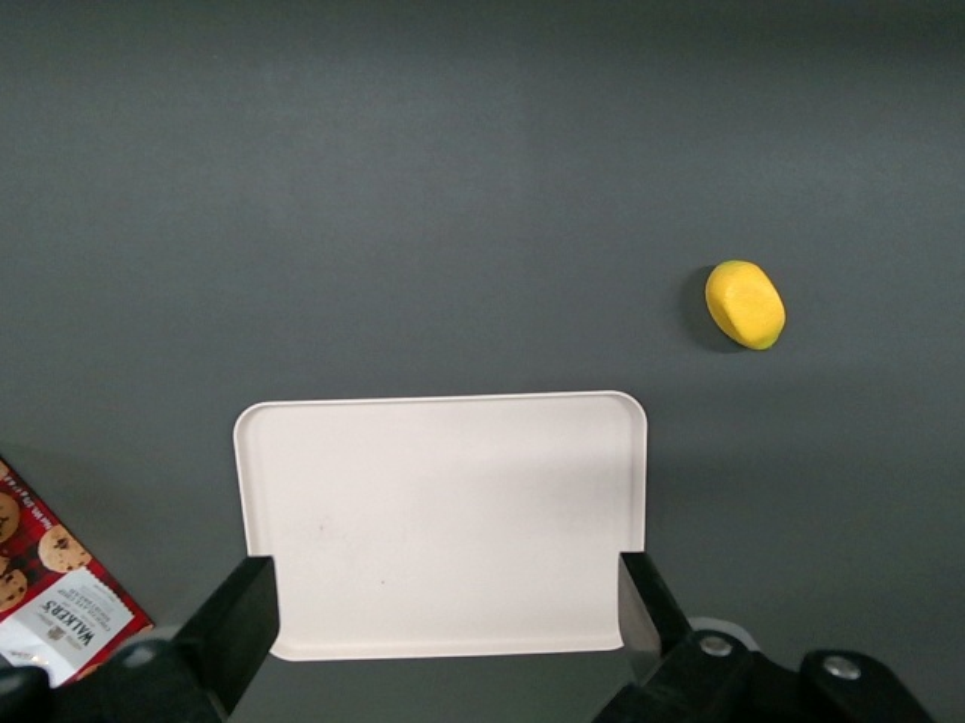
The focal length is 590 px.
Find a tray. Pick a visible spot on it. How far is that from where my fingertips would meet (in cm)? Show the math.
Where the fingertips would meet: at (443, 556), depth ~ 16.3 cm
Tray: at (441, 526), depth ~ 56.2 cm
Forward = object depth - fingertip depth = 56.2 - 16.3 = 39.9 cm
Right of the fingertips ~ -3.2 cm
Down from the fingertips ~ 9.8 cm
Straight-line distance = sqrt(forward**2 + right**2 + down**2) = sqrt(39.9**2 + (-3.2)**2 + 9.8**2) = 41.2 cm
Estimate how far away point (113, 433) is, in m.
0.544
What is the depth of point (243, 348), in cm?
53.0
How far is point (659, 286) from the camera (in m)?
0.523
